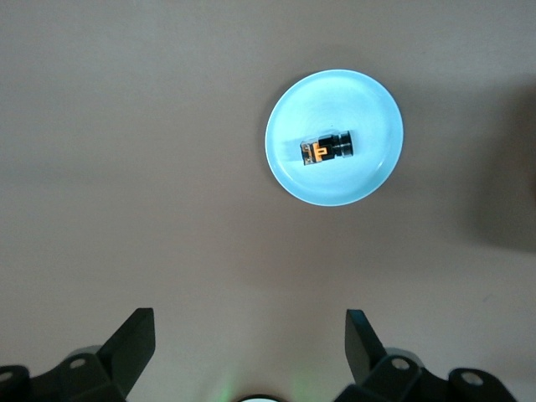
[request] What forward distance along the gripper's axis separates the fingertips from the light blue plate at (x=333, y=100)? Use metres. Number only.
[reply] 0.286
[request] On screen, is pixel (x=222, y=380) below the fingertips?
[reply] yes
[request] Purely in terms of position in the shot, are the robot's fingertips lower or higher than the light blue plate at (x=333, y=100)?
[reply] lower
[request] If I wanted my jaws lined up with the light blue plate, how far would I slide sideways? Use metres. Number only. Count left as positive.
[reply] -0.094
